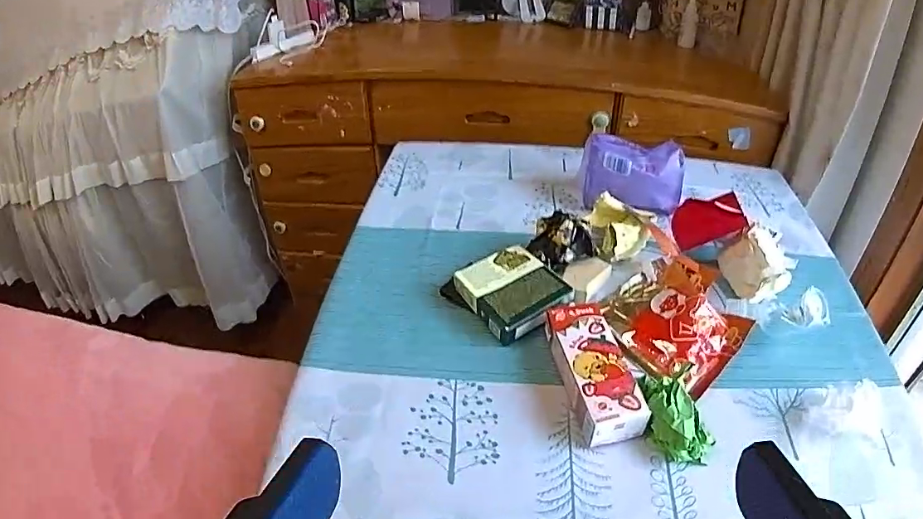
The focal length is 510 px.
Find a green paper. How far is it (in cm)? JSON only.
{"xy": [678, 430], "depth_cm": 47.1}
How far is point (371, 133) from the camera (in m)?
1.194
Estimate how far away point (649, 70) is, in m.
1.139
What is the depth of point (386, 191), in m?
0.787
